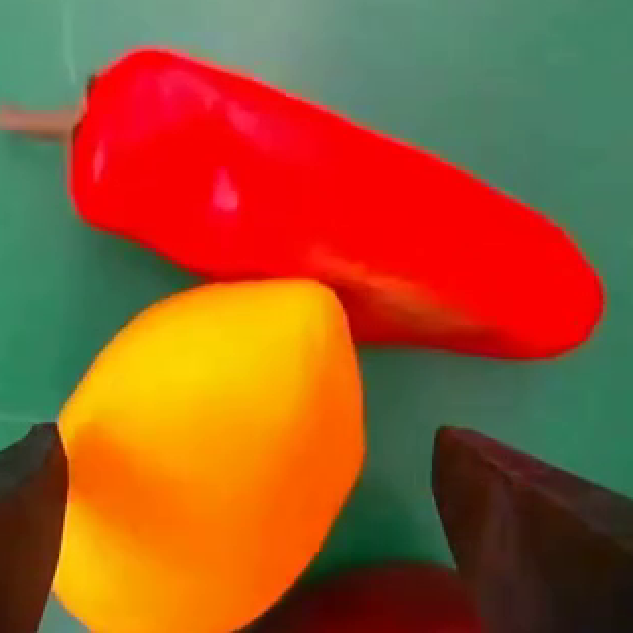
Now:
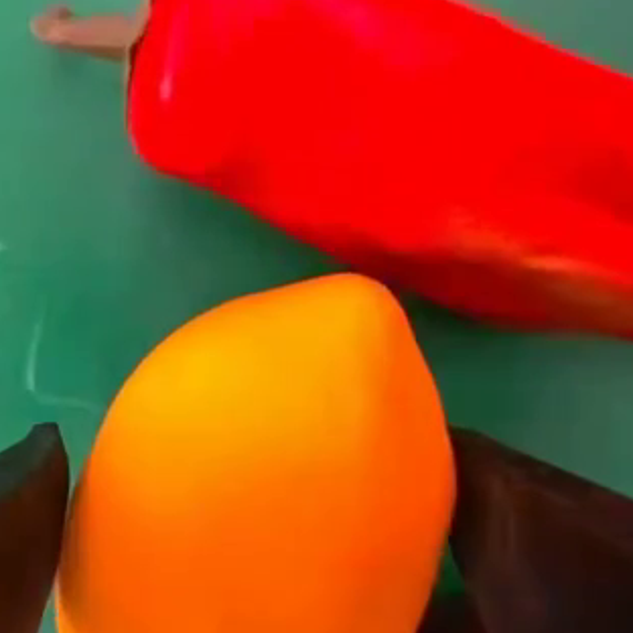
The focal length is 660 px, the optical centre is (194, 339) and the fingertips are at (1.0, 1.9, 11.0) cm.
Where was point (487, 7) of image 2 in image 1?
[332, 107]
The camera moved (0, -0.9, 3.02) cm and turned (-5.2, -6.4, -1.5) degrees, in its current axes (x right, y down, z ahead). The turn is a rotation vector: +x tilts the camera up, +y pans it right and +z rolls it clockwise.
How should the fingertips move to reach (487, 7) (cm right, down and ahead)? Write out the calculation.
In image 1: (332, 107)
Lens distortion: small
With the camera's turn undone = (332, 107) rotated by (5.2, 6.4, 1.5) degrees = (425, 34)
Shift in x = 425 − 487 = -62 px
Pixels from centre = 425 − 194 = 231 px
Depth = (focal length × move right − pixels from centre × move ahead) ÷ shift = (660 × 0 − 231 × 3.02) ÷ (-62) = (0 − 697.62) ÷ (-62) = -697.62 ÷ (-62) = 11.3 cm
Right of the camera = (x − centre x) × depth ÷ focal length = (487 − 194) × 11.3 ÷ 660 = 5.0 cm
Down from the camera = (y − centre y) × depth ÷ focal length = (7 − 339) × 11.3 ÷ 660 = -5.7 cm
From the fingertips = (right, down, depth) − fingertips = (5.0, -5.7, 11.3) − (1.0, 1.9, 11.0) = (4.0, -7.6, 0.3) cm
Between the fingers? no
